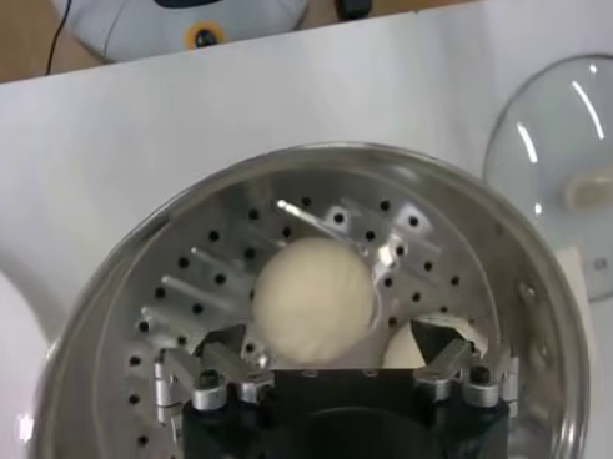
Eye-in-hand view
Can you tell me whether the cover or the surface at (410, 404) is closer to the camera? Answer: the surface at (410, 404)
